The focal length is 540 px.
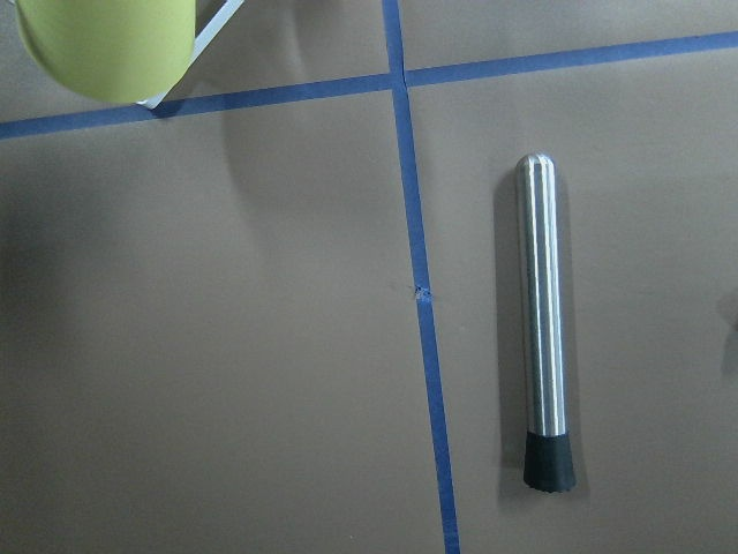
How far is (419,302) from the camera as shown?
13.64 inches

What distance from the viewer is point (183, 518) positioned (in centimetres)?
35.9

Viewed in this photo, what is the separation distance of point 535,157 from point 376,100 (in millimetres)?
103

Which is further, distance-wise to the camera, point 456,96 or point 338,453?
point 338,453

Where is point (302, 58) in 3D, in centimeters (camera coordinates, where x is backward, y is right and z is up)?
(-33.1, -4.1, 13.7)

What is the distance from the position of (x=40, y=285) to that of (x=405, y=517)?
28.2cm

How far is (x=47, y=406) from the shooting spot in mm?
350

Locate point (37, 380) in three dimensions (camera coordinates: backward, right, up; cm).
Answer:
(-34.9, -21.6, -6.5)

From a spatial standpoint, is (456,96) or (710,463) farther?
(710,463)

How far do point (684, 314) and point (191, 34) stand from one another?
0.332m

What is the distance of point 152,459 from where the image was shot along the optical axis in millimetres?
355

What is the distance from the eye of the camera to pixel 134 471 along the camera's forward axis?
0.355 metres

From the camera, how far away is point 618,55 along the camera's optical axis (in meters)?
0.332

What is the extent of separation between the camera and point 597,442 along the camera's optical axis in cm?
35.7

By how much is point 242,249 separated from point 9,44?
7.45 inches

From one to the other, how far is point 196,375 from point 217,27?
21.6 centimetres

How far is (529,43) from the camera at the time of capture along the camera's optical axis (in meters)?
0.331

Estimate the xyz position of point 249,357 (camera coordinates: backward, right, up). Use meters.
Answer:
(-0.349, -0.078, -0.050)

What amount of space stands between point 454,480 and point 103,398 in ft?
0.781

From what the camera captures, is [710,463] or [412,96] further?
[710,463]

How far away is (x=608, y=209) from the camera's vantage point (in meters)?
0.342
